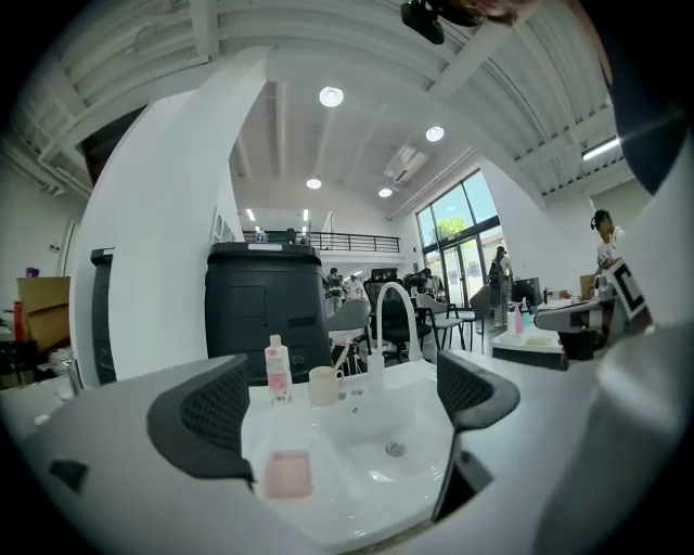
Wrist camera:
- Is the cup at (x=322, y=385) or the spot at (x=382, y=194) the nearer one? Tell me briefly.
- the cup at (x=322, y=385)
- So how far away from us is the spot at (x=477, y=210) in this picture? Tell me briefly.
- Estimated at 4.03 m.
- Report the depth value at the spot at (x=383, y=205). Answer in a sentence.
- It's about 6.89 m away.
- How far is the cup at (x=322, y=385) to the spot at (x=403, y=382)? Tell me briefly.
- Straight line: 0.27 m.
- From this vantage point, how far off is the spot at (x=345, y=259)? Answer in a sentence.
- The camera is 6.17 m from the spot at (x=345, y=259).
